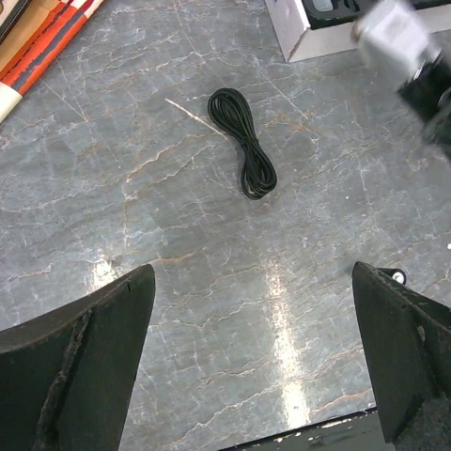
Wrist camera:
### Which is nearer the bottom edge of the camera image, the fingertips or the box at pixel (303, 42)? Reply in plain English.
The fingertips are nearer the bottom of the camera image than the box at pixel (303, 42).

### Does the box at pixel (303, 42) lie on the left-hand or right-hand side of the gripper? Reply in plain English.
Right!

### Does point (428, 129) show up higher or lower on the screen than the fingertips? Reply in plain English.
Point (428, 129) is higher in the photo.

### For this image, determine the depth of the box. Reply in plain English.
It's 349 mm away.

